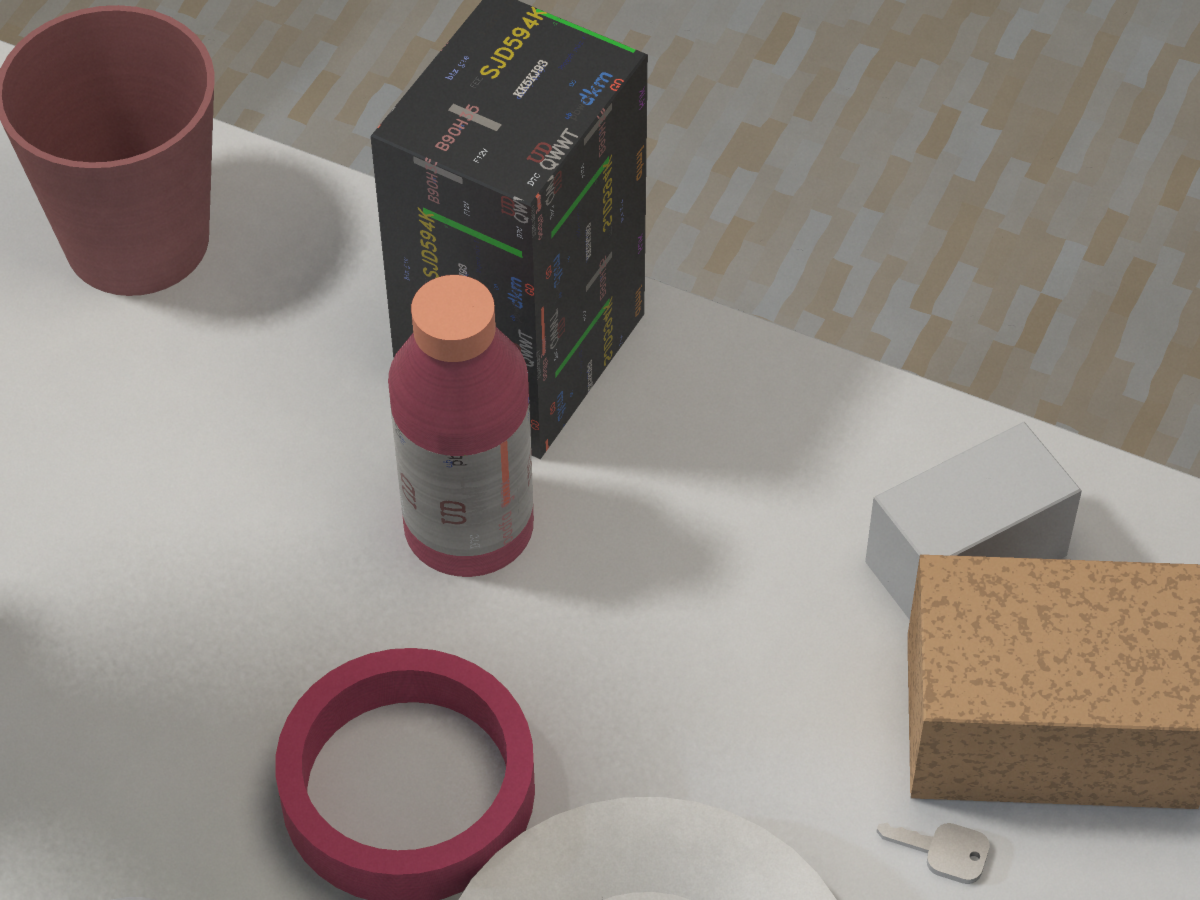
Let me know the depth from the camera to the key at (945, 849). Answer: Roughly 1070 millimetres
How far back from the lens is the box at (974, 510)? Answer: Roughly 1105 millimetres
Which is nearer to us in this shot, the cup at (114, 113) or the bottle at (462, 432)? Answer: The bottle
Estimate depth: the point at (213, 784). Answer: Roughly 1091 millimetres
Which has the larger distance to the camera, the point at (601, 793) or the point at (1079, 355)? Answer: The point at (1079, 355)
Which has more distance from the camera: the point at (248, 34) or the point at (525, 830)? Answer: The point at (248, 34)
